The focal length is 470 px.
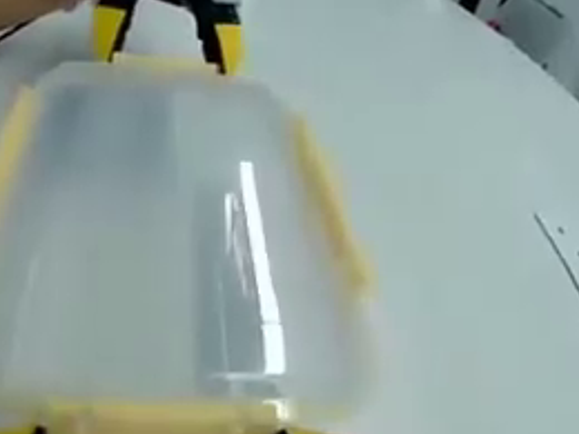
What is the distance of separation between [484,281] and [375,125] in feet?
0.638

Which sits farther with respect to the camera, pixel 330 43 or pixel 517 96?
pixel 517 96

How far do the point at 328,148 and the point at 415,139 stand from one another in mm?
121

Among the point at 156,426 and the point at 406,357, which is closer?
the point at 156,426

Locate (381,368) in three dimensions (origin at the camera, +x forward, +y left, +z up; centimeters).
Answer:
(23.8, -5.2, -7.8)

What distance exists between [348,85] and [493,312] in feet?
1.002

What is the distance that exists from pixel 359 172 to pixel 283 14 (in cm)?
40.7

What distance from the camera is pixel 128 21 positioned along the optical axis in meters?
0.268

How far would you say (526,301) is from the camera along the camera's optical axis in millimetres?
325

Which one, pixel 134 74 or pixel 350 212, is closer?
pixel 134 74

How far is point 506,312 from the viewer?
30.7 cm

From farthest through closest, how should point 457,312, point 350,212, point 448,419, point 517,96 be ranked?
point 517,96
point 350,212
point 457,312
point 448,419

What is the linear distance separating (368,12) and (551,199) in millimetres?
550

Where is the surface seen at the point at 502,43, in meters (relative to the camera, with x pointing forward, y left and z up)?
(1.170, -0.630, 0.474)

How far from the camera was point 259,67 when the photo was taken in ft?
1.572

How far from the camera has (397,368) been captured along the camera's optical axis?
0.792 feet

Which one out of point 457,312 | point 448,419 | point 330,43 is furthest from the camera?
point 330,43

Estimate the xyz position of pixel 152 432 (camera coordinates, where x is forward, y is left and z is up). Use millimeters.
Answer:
(106, 32, -55)

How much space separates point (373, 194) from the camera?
0.358 meters

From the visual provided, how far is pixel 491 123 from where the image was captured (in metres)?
0.587

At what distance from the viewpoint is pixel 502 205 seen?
42.2 centimetres

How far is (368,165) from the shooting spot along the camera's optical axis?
1.279 feet

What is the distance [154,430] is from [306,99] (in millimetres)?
388
